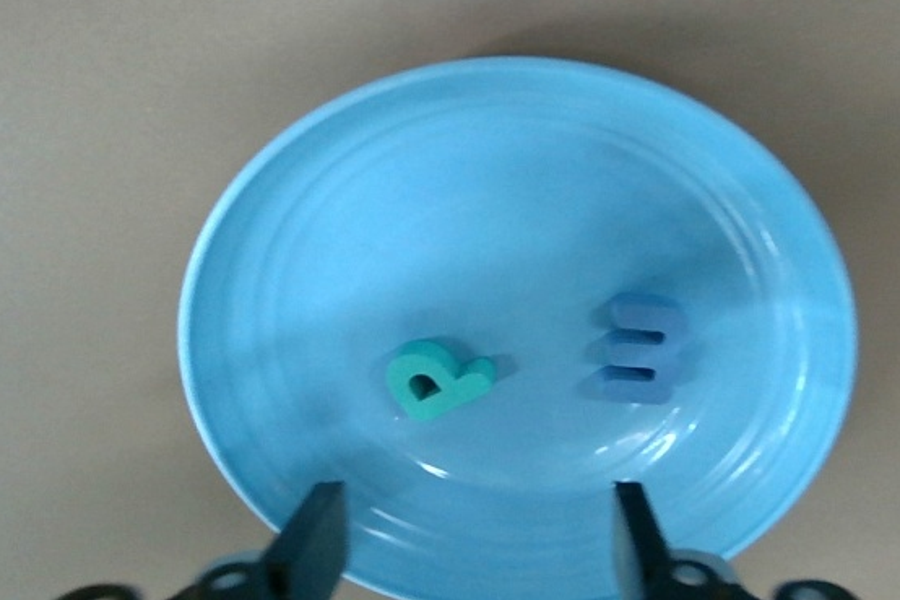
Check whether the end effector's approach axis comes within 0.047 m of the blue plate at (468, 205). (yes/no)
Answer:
no
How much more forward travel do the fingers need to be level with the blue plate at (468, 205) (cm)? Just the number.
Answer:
2.3
